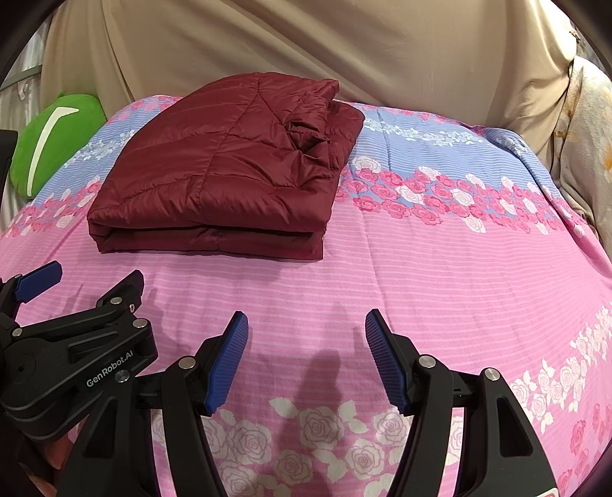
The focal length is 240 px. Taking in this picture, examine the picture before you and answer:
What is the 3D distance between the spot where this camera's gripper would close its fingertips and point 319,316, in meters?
0.012

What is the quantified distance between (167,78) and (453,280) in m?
0.713

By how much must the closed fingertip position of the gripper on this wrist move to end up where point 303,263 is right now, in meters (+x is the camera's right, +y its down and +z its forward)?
(-0.006, -0.031, 0.042)

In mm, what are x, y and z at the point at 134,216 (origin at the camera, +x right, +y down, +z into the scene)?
(-131, -30, 140)

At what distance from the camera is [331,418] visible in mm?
99

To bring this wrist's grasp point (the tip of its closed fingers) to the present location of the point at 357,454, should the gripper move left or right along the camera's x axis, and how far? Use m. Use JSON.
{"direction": "right", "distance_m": 0.023}

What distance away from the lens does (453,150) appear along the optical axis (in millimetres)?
361

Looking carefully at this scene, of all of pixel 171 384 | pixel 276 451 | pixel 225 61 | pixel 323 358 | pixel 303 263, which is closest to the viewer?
pixel 171 384

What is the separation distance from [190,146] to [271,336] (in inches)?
6.39

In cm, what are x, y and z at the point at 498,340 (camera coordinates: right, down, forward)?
(14.2, 6.2, 12.8)

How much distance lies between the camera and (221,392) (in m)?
0.072

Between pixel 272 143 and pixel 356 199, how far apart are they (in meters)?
0.114

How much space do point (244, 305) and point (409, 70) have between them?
61.3 cm

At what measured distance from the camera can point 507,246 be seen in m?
0.215

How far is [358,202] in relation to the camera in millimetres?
248

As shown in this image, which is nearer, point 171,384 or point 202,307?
point 171,384

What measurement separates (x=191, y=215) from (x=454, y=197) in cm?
31.0

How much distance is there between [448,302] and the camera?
15.3 cm

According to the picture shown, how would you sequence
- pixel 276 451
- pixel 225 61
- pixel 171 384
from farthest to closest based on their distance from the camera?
1. pixel 225 61
2. pixel 276 451
3. pixel 171 384

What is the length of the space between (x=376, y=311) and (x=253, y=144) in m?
0.154

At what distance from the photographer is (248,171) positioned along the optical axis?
0.501 ft

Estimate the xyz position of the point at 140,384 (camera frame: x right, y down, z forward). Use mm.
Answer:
(-61, 46, 60)

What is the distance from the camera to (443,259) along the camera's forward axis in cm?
18.6

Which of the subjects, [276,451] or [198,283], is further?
[198,283]

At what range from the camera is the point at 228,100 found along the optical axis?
0.207 m

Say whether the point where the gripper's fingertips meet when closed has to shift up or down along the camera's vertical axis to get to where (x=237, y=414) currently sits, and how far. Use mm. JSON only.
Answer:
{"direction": "down", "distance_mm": 43}

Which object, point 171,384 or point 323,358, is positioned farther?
point 323,358
